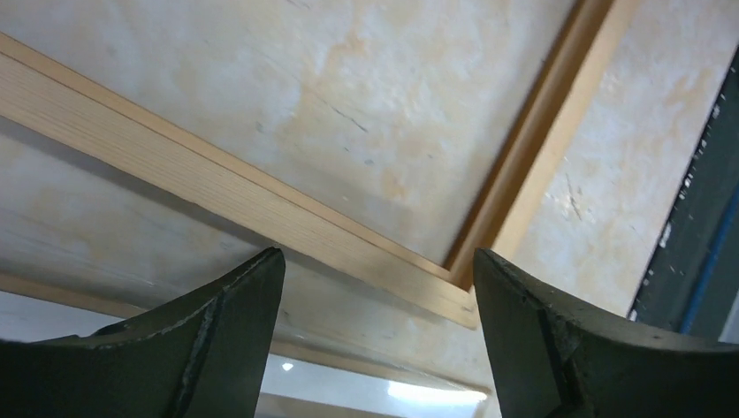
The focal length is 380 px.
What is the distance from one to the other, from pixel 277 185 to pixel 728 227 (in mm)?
343

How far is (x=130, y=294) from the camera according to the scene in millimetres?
134

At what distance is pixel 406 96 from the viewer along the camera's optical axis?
167mm

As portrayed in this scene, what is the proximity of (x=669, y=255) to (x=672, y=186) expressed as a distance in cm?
5.0

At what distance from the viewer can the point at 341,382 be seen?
17.2 centimetres

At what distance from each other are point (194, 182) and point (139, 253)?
31mm

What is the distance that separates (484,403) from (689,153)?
8.73 inches

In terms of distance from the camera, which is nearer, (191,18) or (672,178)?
(191,18)

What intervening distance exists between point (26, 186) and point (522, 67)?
20.7 cm

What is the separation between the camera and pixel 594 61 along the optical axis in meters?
0.186

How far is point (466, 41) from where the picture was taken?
0.175 meters

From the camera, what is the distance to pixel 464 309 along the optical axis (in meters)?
0.179

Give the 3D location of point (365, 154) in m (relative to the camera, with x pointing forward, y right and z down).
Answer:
(0.163, -0.002, -0.023)

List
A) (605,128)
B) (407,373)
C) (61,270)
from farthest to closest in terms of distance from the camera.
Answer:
(605,128), (407,373), (61,270)

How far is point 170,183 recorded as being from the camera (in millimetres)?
135

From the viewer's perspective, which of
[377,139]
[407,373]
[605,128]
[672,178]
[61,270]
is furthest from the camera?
[672,178]

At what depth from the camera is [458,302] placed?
180 mm

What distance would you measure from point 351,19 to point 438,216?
9.4 cm

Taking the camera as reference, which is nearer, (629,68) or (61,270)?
(61,270)

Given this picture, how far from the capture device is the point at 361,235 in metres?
0.168

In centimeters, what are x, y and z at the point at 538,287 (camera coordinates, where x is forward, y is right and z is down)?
(10.4, 4.7, 2.2)

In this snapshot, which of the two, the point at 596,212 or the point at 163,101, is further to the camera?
the point at 596,212

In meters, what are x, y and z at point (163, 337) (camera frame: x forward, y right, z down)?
(0.071, -0.038, 0.024)
